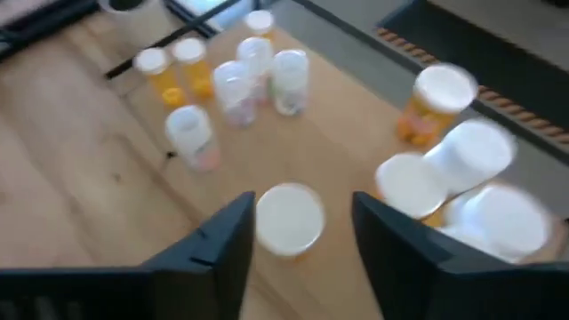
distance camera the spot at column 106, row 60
Roughly 0.538 m from the viewpoint.
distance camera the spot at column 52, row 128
Roughly 0.471 m from the viewpoint.
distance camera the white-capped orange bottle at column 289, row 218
Roughly 0.195 m from the viewpoint.
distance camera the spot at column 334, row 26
Roughly 1.826 m from the viewpoint.
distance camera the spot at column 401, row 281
Roughly 0.074 m from the viewpoint.
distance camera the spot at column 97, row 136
Roughly 0.463 m from the viewpoint.
